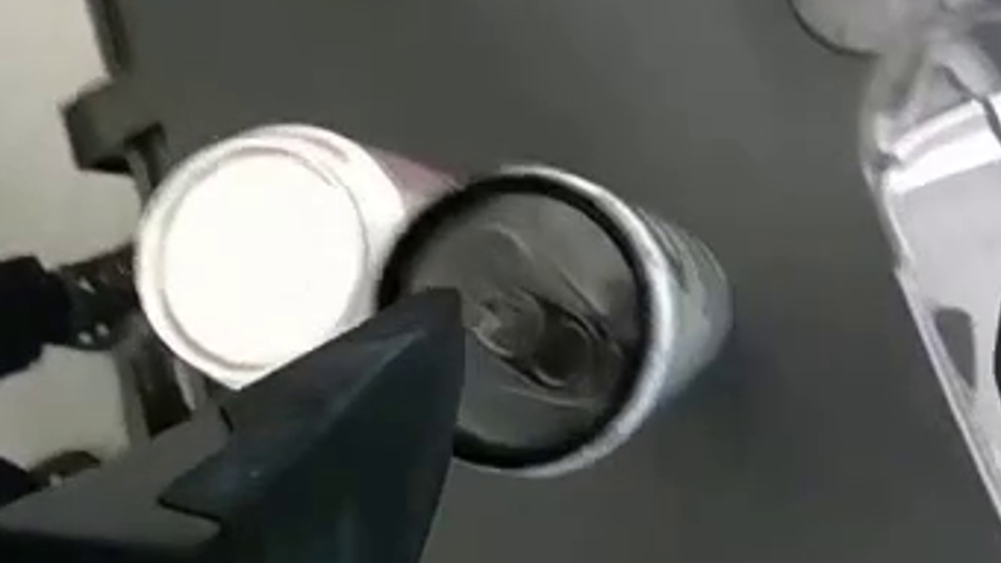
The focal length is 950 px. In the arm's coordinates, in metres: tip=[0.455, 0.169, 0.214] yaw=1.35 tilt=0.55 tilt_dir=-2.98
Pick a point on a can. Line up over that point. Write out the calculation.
Can: at (587, 281)
Where the gripper would land: (819, 303)
Gap right in the picture ≈ -0.039 m
Gap up in the picture ≈ 0.005 m
Picture right, in the arm's axes = (cos(yaw), sin(yaw)) = (cos(1.35), sin(1.35)) = (0.219, 0.976)
Picture up, in the arm's axes = (-sin(yaw), cos(yaw)) = (-0.976, 0.219)
Move = gap right × picture right + gap up × picture up = -0.039 × (0.219, 0.976) + 0.005 × (-0.976, 0.219) = (-0.013, -0.037) m
Target = tip + move = (0.455, 0.169) + (-0.013, -0.037) = (0.442, 0.132) m
Distance to move = √((-0.013)² + (-0.037)²) = 0.039 m
Already lined up (within 0.02 m)? 0.039 ≥ 0.02, so no
